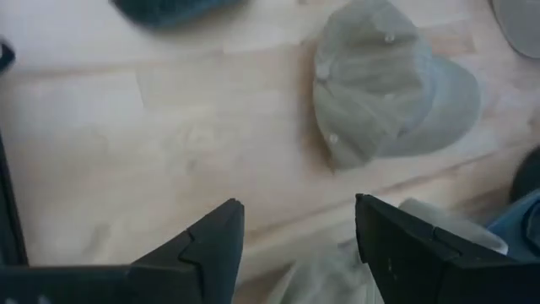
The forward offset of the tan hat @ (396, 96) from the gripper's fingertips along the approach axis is 15.7 centimeters.
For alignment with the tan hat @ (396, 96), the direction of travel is right.
